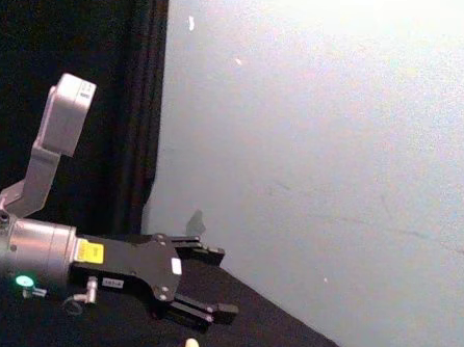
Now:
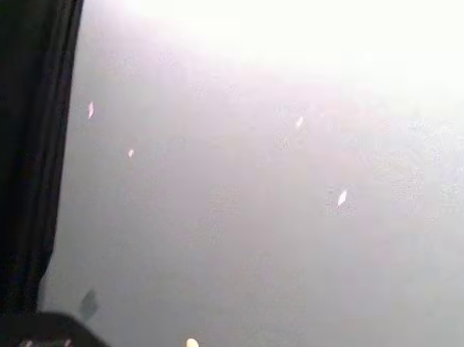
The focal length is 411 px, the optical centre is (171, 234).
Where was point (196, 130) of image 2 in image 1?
[316, 23]
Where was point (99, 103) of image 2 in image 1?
[200, 15]
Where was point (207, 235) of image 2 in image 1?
[330, 139]
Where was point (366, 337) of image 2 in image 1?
out of view
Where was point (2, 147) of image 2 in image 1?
[103, 73]
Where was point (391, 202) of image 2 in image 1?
out of view
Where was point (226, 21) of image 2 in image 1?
out of view
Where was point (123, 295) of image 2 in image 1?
[231, 214]
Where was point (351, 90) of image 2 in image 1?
out of view
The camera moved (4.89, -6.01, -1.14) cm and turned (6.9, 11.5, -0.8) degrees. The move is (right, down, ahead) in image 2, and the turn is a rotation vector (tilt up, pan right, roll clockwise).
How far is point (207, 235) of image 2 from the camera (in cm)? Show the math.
Same point in image 1: (330, 139)
Lens distortion: small
Corrected for the turn = (330, 139) rotated by (-6.9, -11.5, 0.8) degrees = (240, 195)
Parallax in y = 195 - 235 = -40 px
Pixels from centre = 195 - 234 = -39 px
Depth = (focal length · move down - pixels from centre · move ahead) / parallax = (411 · (-6.01) - (-39) · (-1.14)) / (-40) = (-2470.11 - 44.46) / (-40) = -2514.57 / (-40) = 62.9 cm
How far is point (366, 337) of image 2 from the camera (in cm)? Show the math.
Same point in image 1: out of view, so can't triangulate
Estimated depth ≈ 43.6 cm
